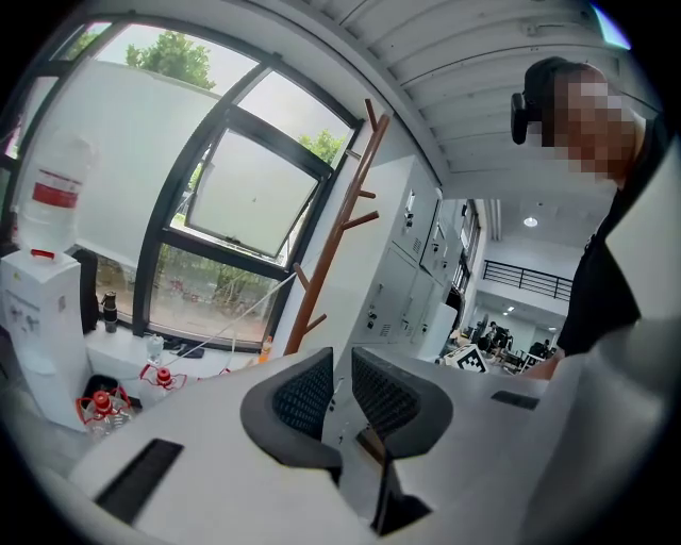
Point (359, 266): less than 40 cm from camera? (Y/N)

N

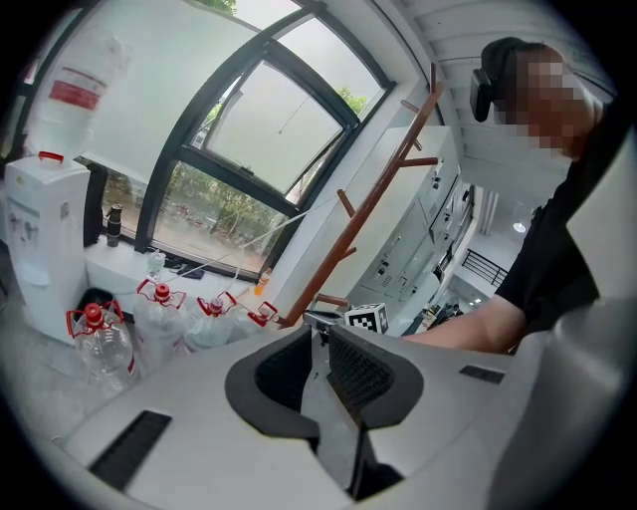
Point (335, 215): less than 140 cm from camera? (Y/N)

Y

